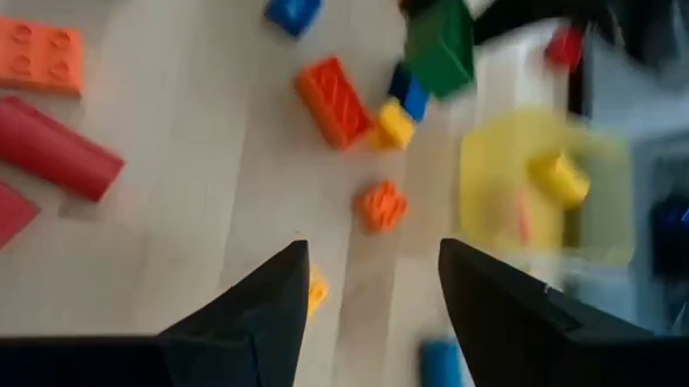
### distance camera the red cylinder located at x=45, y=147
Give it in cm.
18.2 cm.

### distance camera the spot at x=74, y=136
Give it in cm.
19.2 cm.

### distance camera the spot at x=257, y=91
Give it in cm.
27.1 cm.

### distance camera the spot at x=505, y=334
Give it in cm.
7.4 cm.

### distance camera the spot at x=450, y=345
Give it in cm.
31.1 cm.

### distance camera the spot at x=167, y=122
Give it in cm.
23.8 cm.

